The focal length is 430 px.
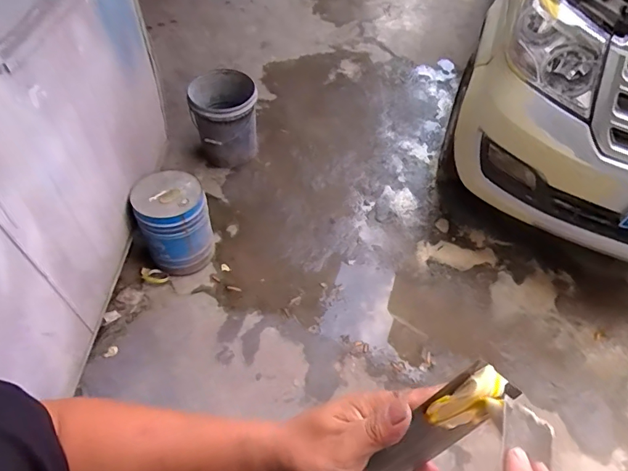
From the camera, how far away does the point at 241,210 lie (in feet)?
7.149

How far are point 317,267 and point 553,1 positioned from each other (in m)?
1.308

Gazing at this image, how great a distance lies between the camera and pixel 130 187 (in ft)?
5.164

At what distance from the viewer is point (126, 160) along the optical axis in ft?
4.906

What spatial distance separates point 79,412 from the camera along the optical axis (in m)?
0.358

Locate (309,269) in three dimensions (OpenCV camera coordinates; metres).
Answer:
(-0.022, 0.158, 1.980)

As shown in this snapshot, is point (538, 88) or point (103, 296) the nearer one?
point (538, 88)

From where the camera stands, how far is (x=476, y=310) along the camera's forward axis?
189.4 centimetres

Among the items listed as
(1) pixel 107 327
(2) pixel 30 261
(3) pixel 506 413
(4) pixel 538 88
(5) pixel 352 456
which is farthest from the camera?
(1) pixel 107 327

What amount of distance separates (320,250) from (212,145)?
31.67 inches

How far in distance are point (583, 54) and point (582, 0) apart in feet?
0.527

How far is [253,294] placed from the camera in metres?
1.872

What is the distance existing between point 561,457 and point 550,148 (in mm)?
1136

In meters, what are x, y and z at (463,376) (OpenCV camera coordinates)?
(0.099, 0.094, 0.284)

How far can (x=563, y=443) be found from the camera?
1.606 metres

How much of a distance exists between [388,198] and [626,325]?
1.222 meters

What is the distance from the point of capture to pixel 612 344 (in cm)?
185.3

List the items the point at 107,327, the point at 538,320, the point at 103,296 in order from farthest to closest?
the point at 538,320 > the point at 107,327 > the point at 103,296

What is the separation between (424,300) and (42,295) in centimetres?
147.6

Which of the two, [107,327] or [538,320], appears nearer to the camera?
[107,327]

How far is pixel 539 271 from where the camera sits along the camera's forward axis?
80.31 inches

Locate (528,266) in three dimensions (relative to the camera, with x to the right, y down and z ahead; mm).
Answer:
(1024, 146, 2047)

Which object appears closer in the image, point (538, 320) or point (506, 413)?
point (506, 413)
